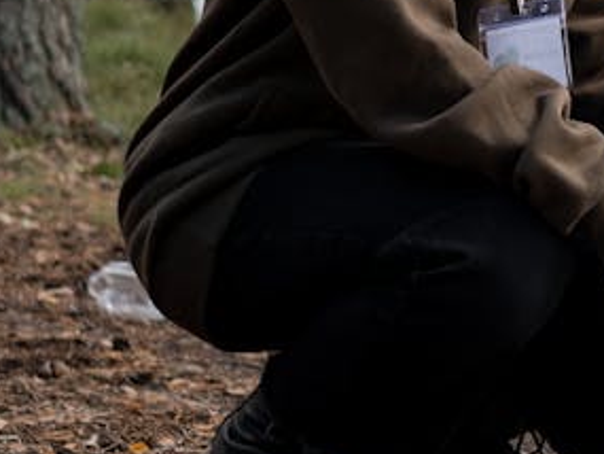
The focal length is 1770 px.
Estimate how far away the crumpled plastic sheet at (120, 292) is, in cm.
473.4
